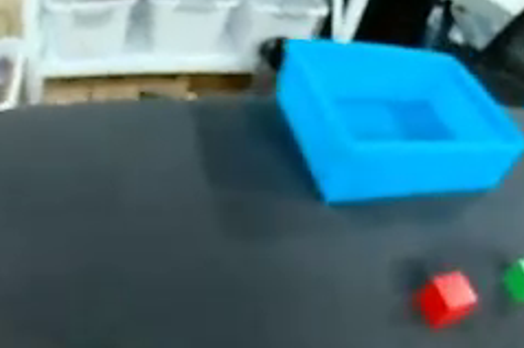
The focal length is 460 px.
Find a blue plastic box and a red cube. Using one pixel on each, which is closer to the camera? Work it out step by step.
Blue plastic box: pixel (391, 121), depth ≈ 52.7 cm
Red cube: pixel (446, 300), depth ≈ 33.7 cm
Depths: 33.7 < 52.7
Answer: red cube
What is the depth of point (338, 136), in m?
0.362
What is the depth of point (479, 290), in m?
0.394
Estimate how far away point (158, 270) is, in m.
0.304
